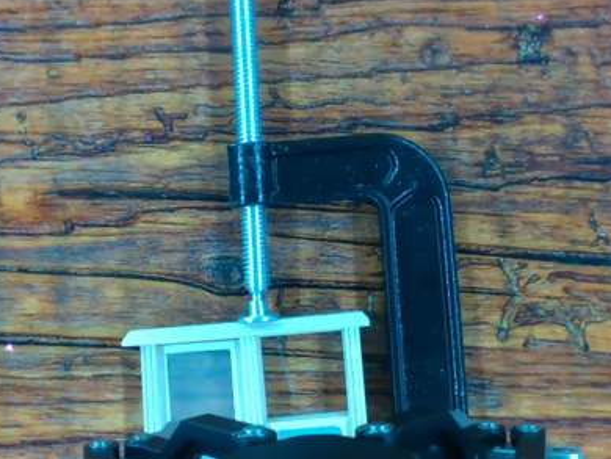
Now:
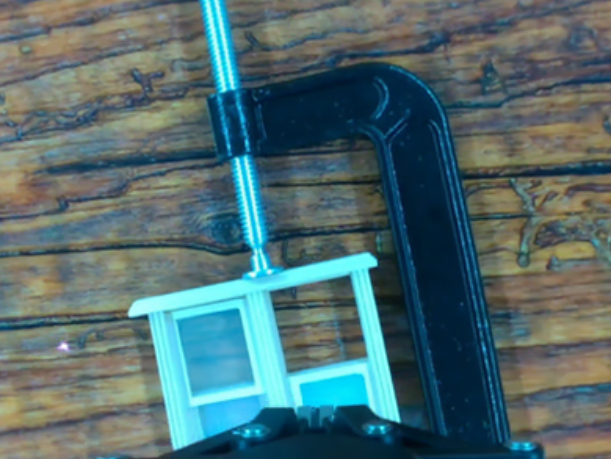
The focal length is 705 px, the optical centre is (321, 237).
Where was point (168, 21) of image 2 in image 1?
[197, 67]
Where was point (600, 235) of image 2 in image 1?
[575, 321]
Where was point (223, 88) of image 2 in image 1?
[244, 139]
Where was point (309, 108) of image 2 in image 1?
[322, 169]
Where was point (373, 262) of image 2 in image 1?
[366, 321]
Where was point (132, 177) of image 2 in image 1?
[141, 210]
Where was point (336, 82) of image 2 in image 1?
[351, 147]
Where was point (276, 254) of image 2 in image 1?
[271, 301]
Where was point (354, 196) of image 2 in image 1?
[353, 255]
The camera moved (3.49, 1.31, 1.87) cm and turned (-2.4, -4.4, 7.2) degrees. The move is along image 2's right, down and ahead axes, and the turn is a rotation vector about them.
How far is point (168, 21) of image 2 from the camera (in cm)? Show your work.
In image 1: (197, 67)
Lens distortion: small
Without the rotation = (197, 67) rotated by (2.4, 4.4, -7.2) degrees = (229, 51)
Shift in x = 229 − 168 = 61 px
Pixels from centre = 229 − 321 = -92 px
Depth = (focal length × move right − pixels from centre × move ahead) ÷ shift = (705 × 3.49 − (-92) × 1.87) ÷ 61 = (2460.45 − (-172.04)) ÷ 61 = 2632.49 ÷ 61 = 43.2 cm
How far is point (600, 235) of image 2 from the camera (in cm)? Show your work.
In image 1: (575, 321)
Lens distortion: small
Without the rotation = (575, 321) rotated by (2.4, 4.4, -7.2) degrees = (644, 257)
Shift in x = 644 − 600 = 44 px
Pixels from centre = 644 − 321 = 323 px
Depth = (focal length × move right − pixels from centre × move ahead) ÷ shift = (705 × 3.49 − 323 × 1.87) ÷ 44 = (2460.45 − 604.01) ÷ 44 = 1856.44 ÷ 44 = 42.2 cm
